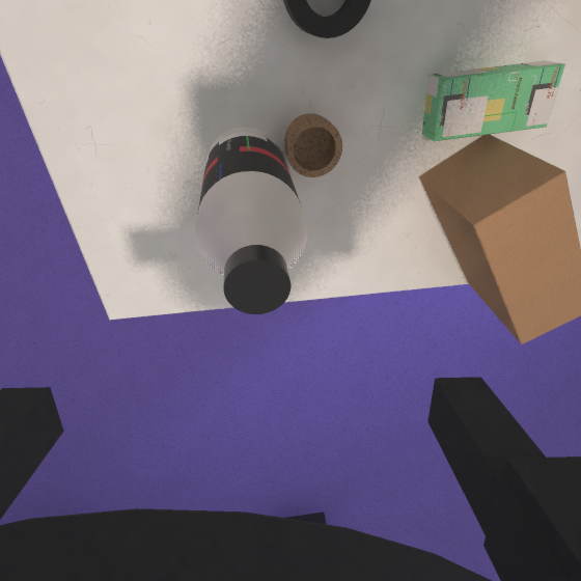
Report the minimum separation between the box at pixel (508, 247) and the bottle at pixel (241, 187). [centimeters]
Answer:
~11 cm
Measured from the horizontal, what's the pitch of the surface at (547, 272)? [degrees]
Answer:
~0 degrees
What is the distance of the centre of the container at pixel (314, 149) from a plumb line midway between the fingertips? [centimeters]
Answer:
~6 cm
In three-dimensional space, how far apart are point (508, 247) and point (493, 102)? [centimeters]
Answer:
~10 cm
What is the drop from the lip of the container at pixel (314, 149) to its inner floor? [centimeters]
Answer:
~2 cm
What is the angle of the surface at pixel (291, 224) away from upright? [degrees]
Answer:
~29 degrees
